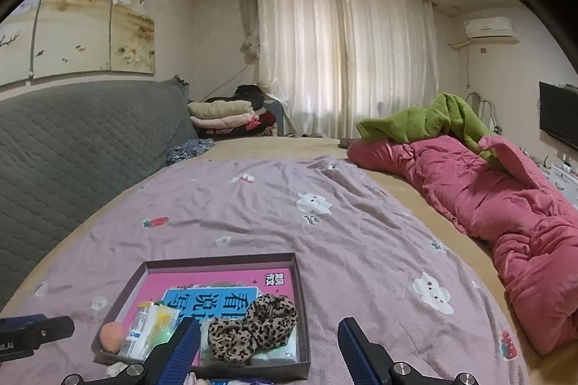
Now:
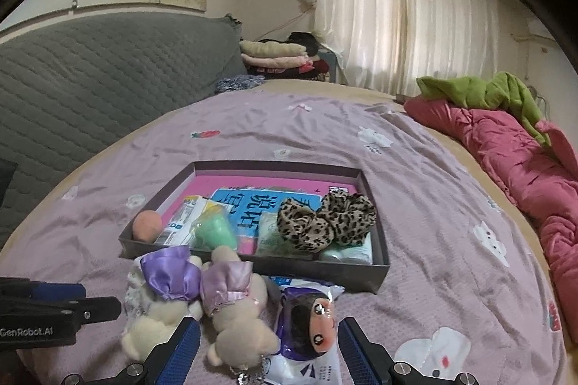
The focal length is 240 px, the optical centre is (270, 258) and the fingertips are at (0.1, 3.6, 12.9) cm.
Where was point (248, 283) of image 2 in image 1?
out of view
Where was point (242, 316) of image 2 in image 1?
out of view
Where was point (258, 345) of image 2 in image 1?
out of view
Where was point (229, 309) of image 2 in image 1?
out of view
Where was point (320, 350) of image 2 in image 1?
out of view
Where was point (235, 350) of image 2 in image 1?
out of view
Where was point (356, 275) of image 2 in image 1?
[282, 371]
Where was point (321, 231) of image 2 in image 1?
[246, 342]
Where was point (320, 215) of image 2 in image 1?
[245, 328]
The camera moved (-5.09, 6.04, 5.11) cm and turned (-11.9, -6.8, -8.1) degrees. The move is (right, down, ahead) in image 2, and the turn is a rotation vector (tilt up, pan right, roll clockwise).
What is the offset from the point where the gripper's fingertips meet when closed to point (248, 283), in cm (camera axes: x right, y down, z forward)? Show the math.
Match in image 1: out of view, so can't triangulate
Estimated depth ≈ 19.6 cm
Right of the camera = (x - centre x) · depth / focal length = (248 - 270) · 19.6 / 240 = -1.8 cm
Down from the camera = (y - centre y) · depth / focal length = (283 - 258) · 19.6 / 240 = 2.0 cm
From the fingertips = (right, down, depth) - fingertips = (-1.8, 2.0, 19.6) - (0.1, 3.6, 12.9) = (-1.9, -1.6, 6.7) cm
Is that point where the fingertips would close? no
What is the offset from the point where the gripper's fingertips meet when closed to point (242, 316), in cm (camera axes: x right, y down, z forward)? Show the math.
Match in image 1: out of view, so can't triangulate
Estimated depth ≈ 18.5 cm
Right of the camera = (x - centre x) · depth / focal length = (242 - 270) · 18.5 / 240 = -2.2 cm
Down from the camera = (y - centre y) · depth / focal length = (316 - 258) · 18.5 / 240 = 4.5 cm
From the fingertips = (right, down, depth) - fingertips = (-2.2, 4.5, 18.5) - (0.1, 3.6, 12.9) = (-2.3, 0.9, 5.6) cm
Is that point where the fingertips would close? no
